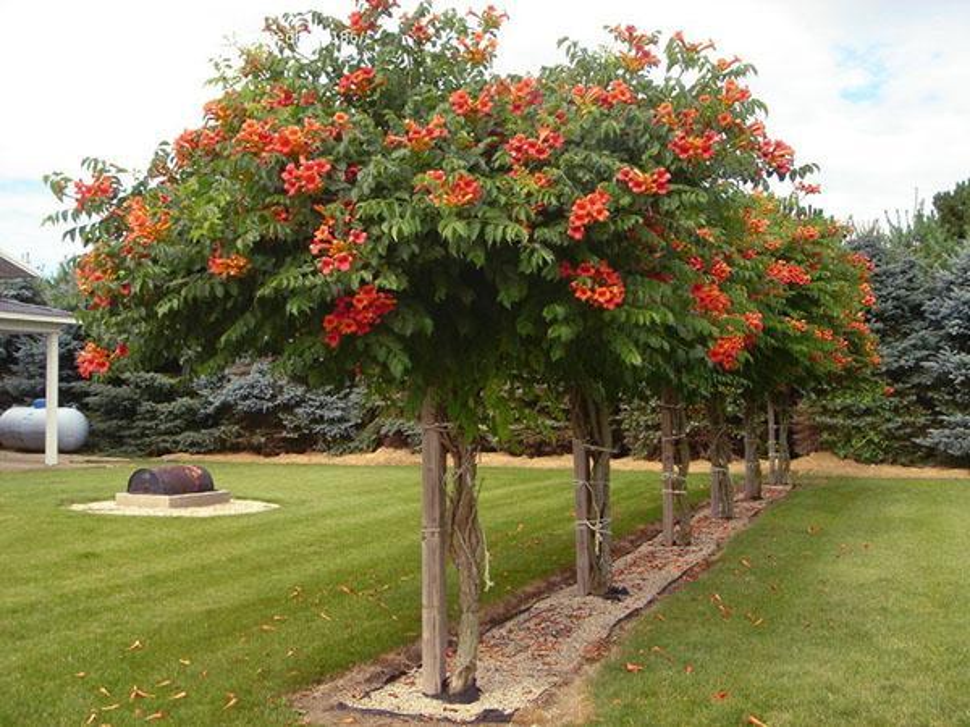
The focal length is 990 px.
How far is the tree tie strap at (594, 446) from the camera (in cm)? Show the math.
Edges: (571, 446), (614, 448)
Actual size ≈ 32.5 cm
Apparent size = sqrt((614 - 571)^2 + (448 - 446)^2) = 43 px
Distance from the camera = focal length * actual size / apparent size = 990 * 32.5 / 43 = 748.3 cm
